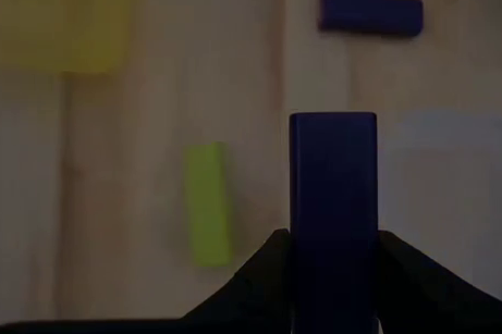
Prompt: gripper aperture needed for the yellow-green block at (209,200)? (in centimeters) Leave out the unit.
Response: 2.5

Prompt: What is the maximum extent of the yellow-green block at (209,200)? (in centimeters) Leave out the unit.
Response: 7.6

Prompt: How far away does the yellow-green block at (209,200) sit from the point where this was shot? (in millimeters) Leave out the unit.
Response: 219

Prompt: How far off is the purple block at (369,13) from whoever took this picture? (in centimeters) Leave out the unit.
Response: 25.1

